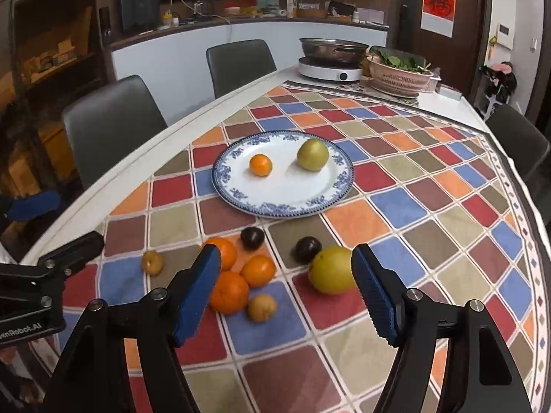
Sorting the orange located at (228,298) and the yellow-green fruit located at (313,154) by pixel row counted from the top, smallest first, which ends up first in the list: the yellow-green fruit located at (313,154) or the orange located at (228,298)?
the yellow-green fruit

If the orange located at (228,298) were shoved sideways into the yellow-green fruit located at (313,154), which side of the orange located at (228,298) would take the hit, left or right, as the camera sees it?
right

For the yellow-green fruit located at (313,154) and the orange located at (228,298) to be equally far from the camera by moving only the orange located at (228,298), should the orange located at (228,298) go toward the camera or away from the camera?
away from the camera

If someone behind the camera can't find the yellow-green fruit located at (313,154), should I say check to the left or right of the orange located at (228,298)?
right

